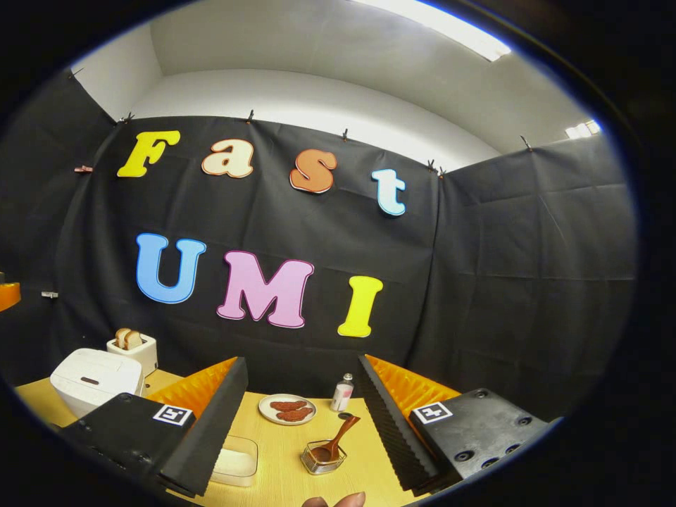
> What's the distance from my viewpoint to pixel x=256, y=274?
Approx. 0.855 m.
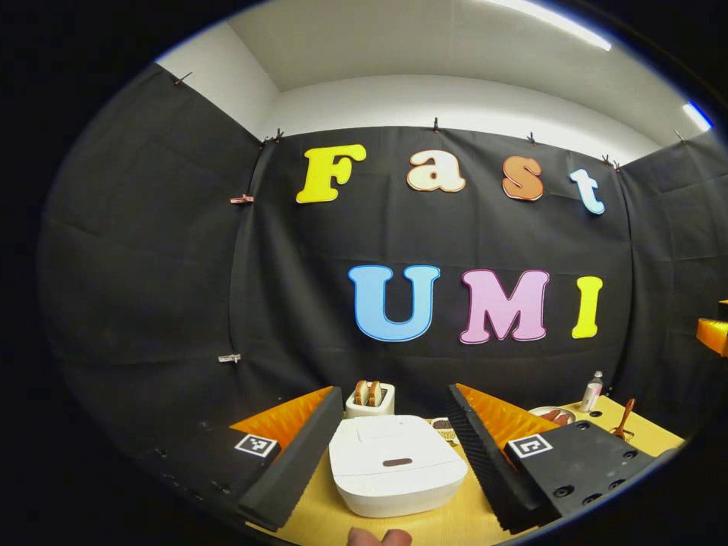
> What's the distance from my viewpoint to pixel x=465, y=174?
Approx. 0.845 m.
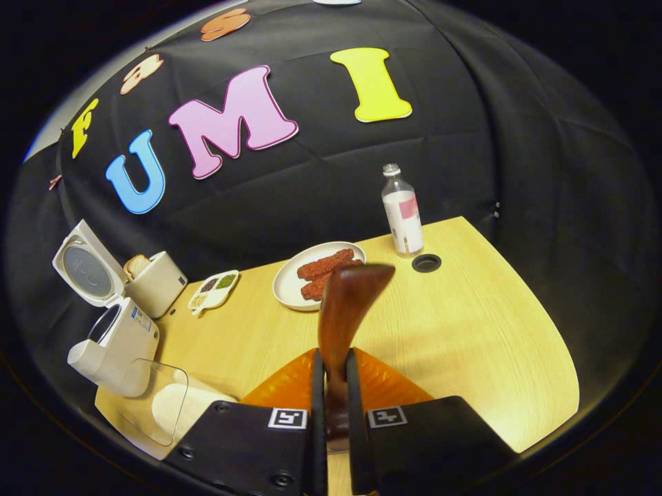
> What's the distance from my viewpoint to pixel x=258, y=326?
Approx. 0.383 m.
